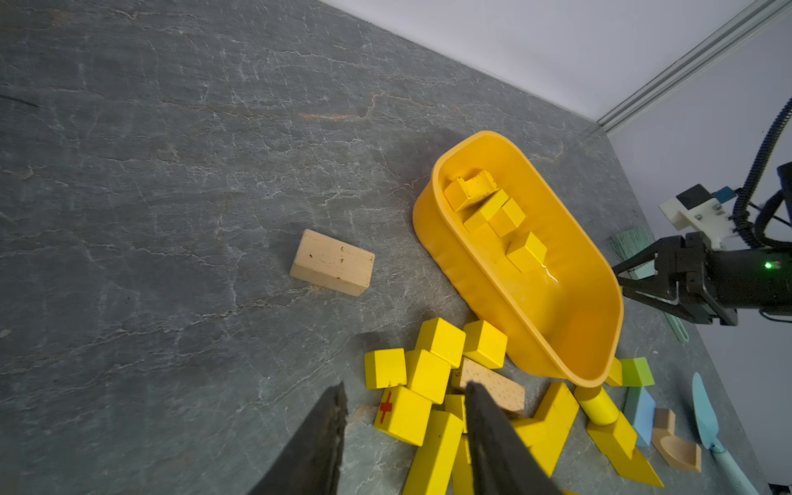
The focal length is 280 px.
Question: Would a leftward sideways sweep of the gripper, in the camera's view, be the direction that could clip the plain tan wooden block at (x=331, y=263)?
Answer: yes

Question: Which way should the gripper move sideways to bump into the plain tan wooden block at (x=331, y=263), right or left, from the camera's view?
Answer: left

